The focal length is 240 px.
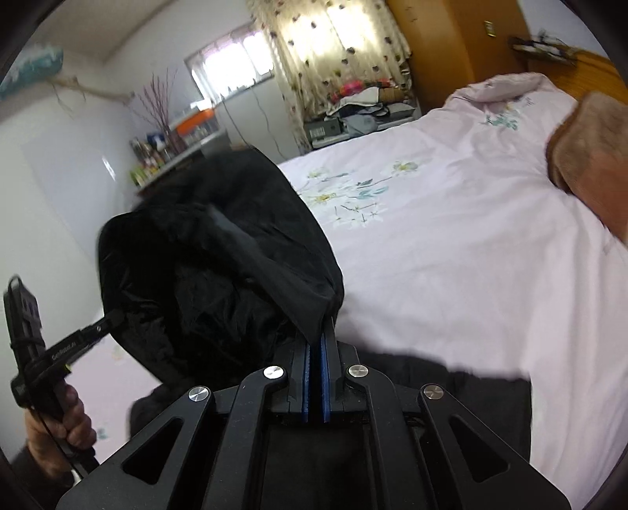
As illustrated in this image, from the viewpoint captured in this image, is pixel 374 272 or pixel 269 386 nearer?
pixel 269 386

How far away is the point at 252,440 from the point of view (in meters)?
0.047

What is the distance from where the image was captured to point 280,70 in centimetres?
118.5

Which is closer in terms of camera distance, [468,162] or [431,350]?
[431,350]

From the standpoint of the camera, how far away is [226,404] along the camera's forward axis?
0.215 ft

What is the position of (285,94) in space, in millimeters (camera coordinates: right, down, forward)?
(-174, -1110, 1304)

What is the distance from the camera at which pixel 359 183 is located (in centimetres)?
55.4

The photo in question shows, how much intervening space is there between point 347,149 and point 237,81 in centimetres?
132.4

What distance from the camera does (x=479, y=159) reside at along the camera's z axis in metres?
0.432

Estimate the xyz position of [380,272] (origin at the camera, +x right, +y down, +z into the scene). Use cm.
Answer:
(9.8, 1.4, 33.9)

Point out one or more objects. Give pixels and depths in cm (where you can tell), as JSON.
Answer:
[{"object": "brown blanket", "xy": [589, 157]}, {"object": "bed cover", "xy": [451, 255], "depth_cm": 30.3}, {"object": "jacket", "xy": [220, 255]}]

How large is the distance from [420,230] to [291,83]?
1.434m

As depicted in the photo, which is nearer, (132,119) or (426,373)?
(426,373)

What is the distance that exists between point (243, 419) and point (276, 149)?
6.182 ft

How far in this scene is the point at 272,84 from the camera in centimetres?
133.3

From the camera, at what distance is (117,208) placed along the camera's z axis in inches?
47.95

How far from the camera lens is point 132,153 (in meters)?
1.354

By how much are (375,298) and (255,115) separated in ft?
5.624
